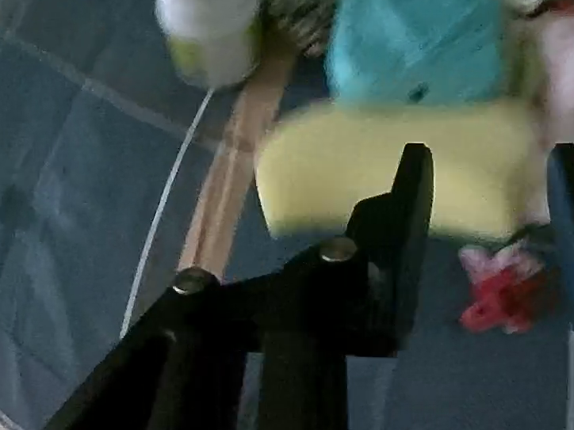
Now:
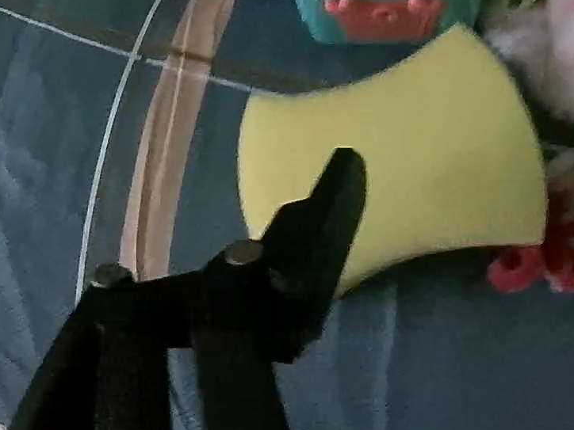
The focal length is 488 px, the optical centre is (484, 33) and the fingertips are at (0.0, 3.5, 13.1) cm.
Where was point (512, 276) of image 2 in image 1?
[480, 320]
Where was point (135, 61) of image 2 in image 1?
[191, 141]
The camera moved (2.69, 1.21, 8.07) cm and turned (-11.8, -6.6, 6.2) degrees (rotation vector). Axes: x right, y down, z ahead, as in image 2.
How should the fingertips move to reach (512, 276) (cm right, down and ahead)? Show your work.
Match in image 1: (480, 320)
Lens distortion: too large to triangulate
Estimated depth ≈ 14.6 cm
Right of the camera ≈ 0.9 cm
Down from the camera ≈ 8.0 cm
Offset = (right, down, depth) - fingertips = (0.9, 8.0, 14.6) - (0.0, 3.5, 13.1) = (0.9, 4.5, 1.5) cm
If I closed now, would that point be between the fingertips? no
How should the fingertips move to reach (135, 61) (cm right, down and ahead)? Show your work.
Match in image 1: (191, 141)
Lens distortion: too large to triangulate
Estimated depth ≈ 17.8 cm
Right of the camera ≈ -15.7 cm
Down from the camera ≈ 1.2 cm
Offset = (right, down, depth) - fingertips = (-15.7, 1.2, 17.8) - (0.0, 3.5, 13.1) = (-15.7, -2.3, 4.7) cm
If I closed now, would that point be between the fingertips? no
